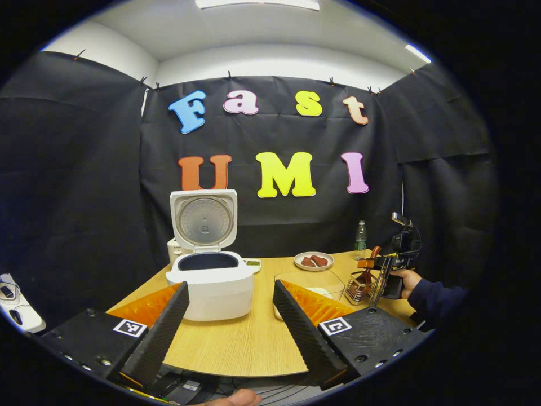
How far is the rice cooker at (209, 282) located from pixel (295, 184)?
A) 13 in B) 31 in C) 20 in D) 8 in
B)
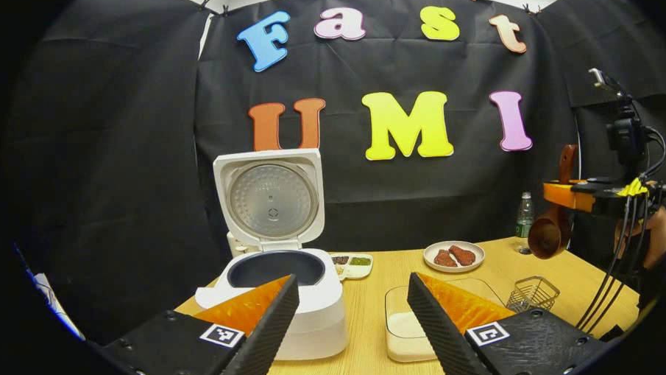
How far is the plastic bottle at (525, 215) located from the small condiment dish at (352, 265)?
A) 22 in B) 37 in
A)
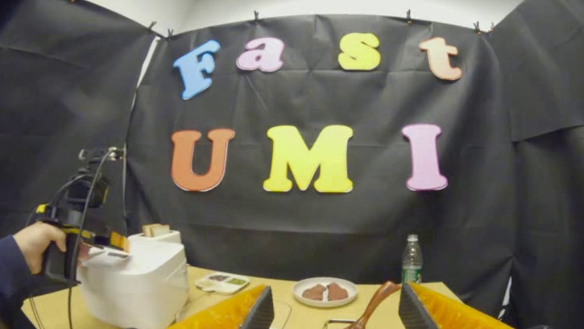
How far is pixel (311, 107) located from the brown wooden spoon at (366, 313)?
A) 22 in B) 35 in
B)
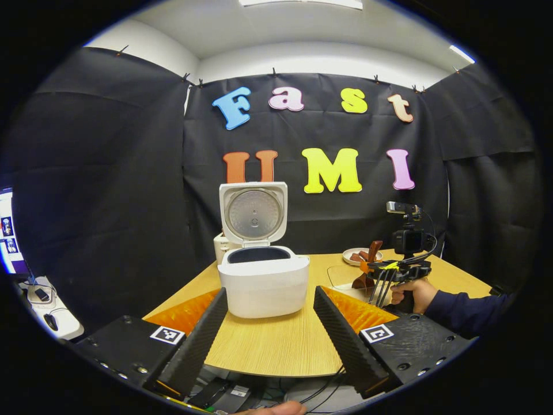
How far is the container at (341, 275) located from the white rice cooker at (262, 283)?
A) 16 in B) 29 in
A)
